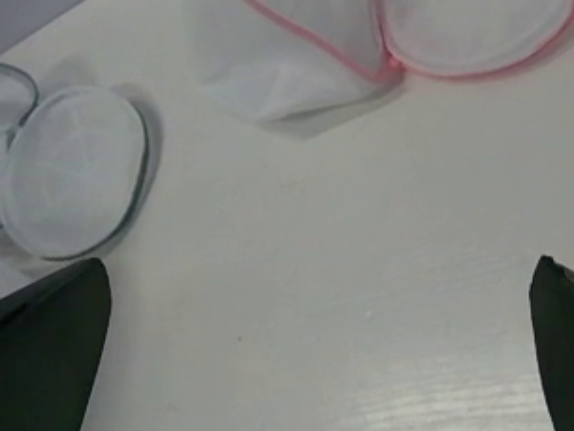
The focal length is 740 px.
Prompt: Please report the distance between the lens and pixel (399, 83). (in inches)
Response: 19.2 in

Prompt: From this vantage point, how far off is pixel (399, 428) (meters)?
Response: 0.416 m

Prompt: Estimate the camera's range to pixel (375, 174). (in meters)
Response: 0.480 m

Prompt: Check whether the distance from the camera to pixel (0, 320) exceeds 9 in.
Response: No

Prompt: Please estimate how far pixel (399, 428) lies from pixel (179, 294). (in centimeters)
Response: 22.3 cm

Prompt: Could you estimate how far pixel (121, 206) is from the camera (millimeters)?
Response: 640 mm

